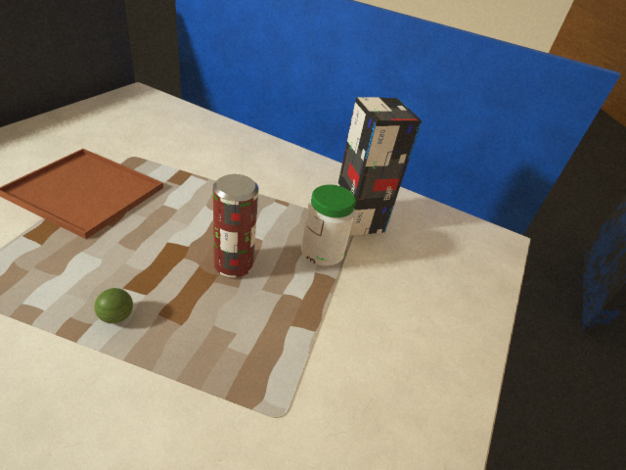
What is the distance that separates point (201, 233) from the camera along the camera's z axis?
0.617 metres

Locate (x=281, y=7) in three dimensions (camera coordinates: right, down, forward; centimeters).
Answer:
(-6.7, -48.0, 88.6)

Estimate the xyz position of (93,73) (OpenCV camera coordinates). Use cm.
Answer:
(-47.3, -34.7, 90.4)

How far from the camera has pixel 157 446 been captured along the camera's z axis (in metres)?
0.389

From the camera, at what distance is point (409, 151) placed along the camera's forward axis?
0.584 meters

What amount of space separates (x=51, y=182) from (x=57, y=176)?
0.056 feet

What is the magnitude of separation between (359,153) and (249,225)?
0.195m

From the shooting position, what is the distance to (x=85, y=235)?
571 millimetres

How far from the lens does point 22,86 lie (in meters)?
0.786

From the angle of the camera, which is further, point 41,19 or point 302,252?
point 41,19

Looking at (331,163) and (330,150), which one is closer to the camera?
(331,163)

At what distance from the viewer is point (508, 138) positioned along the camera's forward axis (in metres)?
0.806

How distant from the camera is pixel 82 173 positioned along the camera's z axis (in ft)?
2.234

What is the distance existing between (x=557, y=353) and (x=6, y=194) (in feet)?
5.974

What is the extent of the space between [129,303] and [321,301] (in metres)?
0.231

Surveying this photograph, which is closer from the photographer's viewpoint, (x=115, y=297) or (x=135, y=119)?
(x=115, y=297)

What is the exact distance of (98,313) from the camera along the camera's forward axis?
1.505 ft
